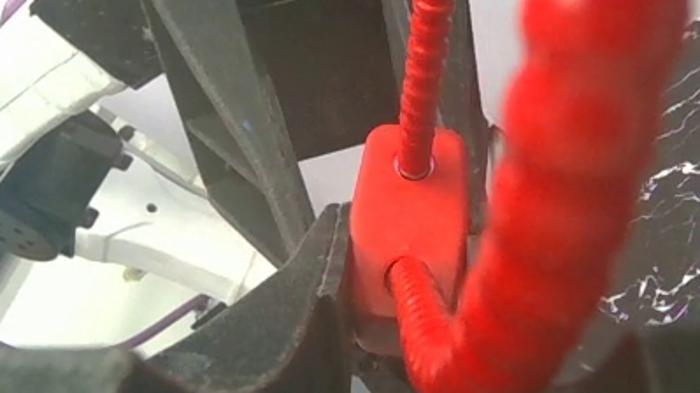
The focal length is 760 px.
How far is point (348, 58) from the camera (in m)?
0.213
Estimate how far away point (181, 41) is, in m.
0.167
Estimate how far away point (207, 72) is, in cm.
16.5
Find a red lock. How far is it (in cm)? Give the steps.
Location: (409, 214)
Edge pixels: (351, 240), (465, 240)
Apparent size = 465 - 351 = 114 px
True size ~ 1.8 cm
Distance from the camera = focal length * true size / apparent size = 760 * 1.8 / 114 = 12.0 cm
